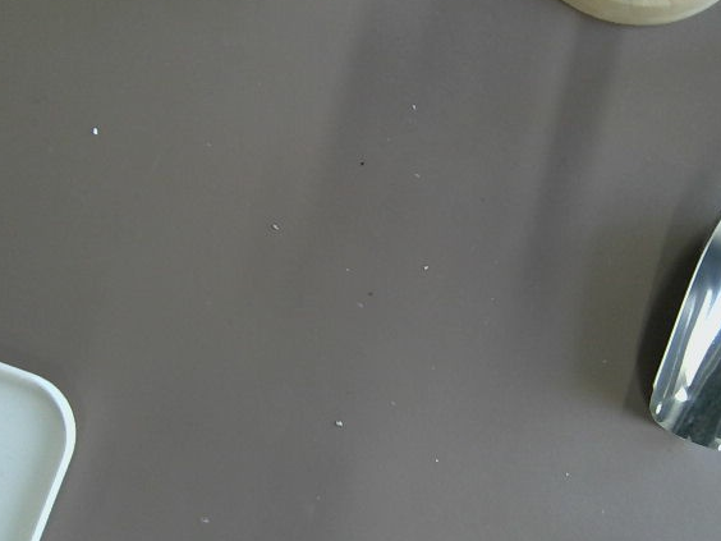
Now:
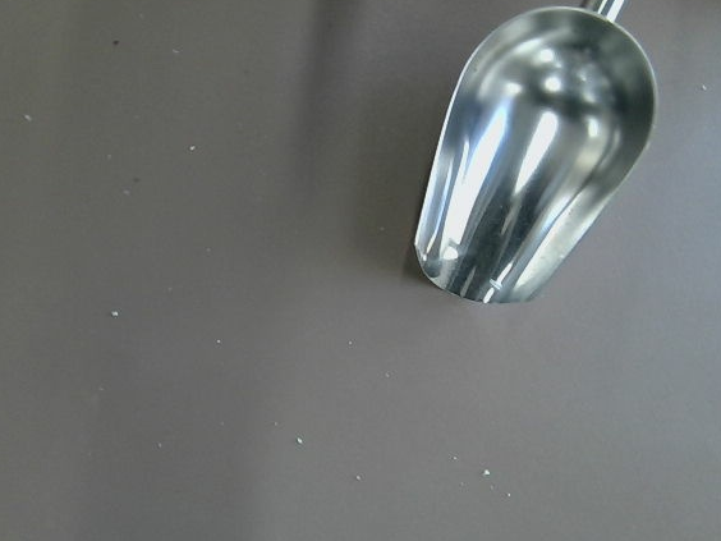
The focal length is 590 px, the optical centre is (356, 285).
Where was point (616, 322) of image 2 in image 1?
out of view
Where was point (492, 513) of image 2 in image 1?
out of view
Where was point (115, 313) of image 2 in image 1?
[340, 423]
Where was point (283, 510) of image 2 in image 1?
out of view
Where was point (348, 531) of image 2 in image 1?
out of view
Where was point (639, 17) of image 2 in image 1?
out of view
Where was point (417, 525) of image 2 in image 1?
out of view
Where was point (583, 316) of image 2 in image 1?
out of view
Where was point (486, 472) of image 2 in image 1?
out of view
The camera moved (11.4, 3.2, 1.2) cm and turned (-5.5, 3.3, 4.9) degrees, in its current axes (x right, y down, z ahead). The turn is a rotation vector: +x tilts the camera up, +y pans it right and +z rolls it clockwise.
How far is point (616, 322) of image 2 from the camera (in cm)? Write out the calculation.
In image 1: out of view, so can't triangulate
Estimated depth ≈ 35.4 cm
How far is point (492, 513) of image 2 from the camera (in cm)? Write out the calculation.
In image 1: out of view, so can't triangulate
Estimated depth ≈ 34.9 cm
